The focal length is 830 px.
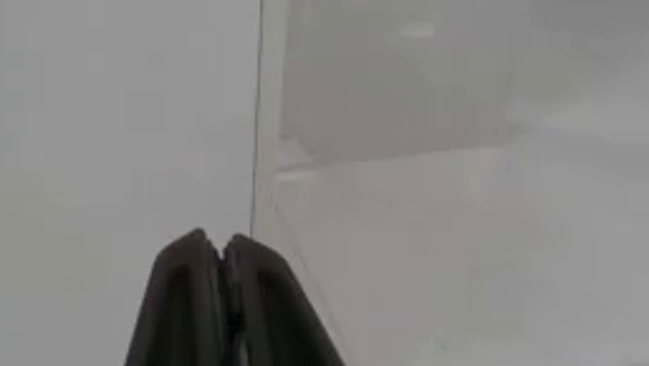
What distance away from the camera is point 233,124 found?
60.7cm

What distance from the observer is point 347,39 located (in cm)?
123.6

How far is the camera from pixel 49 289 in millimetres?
636

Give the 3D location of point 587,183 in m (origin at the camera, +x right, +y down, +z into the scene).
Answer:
(0.367, 0.007, 1.292)

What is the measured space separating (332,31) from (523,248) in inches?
15.67

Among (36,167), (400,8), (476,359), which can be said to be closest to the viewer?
(36,167)

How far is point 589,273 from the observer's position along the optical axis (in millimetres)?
1125

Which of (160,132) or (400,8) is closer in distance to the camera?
(160,132)

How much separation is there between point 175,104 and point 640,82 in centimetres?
113.6

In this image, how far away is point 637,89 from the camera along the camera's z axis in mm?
1508

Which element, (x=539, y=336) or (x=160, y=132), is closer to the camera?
(x=160, y=132)

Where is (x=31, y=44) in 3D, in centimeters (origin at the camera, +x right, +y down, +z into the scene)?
(-19.1, -9.1, 52.5)

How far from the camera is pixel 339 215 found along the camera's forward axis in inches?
46.93

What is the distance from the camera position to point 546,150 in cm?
135.4

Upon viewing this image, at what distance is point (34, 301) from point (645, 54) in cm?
128.3

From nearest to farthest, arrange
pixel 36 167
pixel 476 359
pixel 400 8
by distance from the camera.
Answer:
1. pixel 36 167
2. pixel 476 359
3. pixel 400 8

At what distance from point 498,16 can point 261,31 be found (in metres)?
0.79

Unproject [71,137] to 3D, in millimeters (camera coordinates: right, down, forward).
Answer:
(-179, -32, 569)

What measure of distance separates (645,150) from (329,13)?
530 millimetres

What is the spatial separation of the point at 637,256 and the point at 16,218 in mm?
849

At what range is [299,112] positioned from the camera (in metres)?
1.27

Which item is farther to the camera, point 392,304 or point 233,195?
point 392,304

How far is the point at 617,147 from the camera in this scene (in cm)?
136.8
